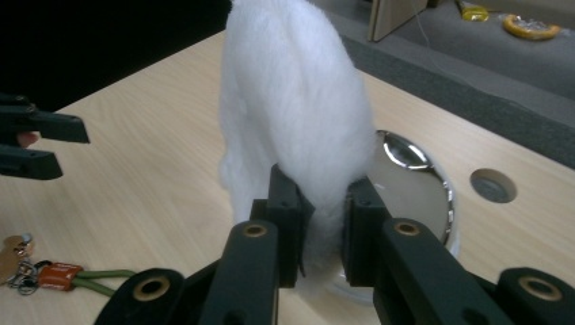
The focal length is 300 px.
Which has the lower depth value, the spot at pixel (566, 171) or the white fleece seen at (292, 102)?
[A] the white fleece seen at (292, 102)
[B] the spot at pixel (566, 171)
A
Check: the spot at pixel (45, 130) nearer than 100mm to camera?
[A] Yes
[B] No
B
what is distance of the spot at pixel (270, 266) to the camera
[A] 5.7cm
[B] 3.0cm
A
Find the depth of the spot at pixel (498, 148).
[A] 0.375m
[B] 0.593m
A
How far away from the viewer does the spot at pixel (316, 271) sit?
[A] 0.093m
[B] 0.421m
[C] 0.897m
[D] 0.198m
A
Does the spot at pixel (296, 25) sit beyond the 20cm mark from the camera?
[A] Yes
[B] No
B
